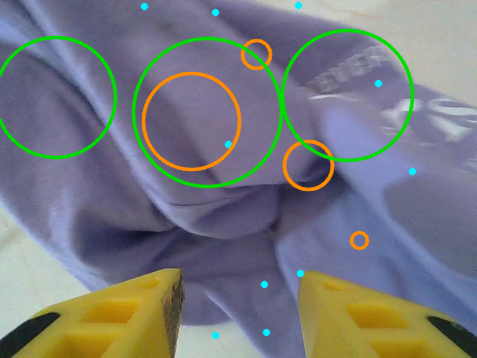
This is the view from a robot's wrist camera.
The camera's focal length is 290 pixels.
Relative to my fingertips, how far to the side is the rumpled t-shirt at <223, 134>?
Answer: About 0.7 centimetres to the left, I think.
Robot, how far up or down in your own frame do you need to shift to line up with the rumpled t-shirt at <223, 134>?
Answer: It's 3.6 centimetres up.
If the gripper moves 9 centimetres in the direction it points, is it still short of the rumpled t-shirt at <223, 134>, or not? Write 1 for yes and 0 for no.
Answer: 0
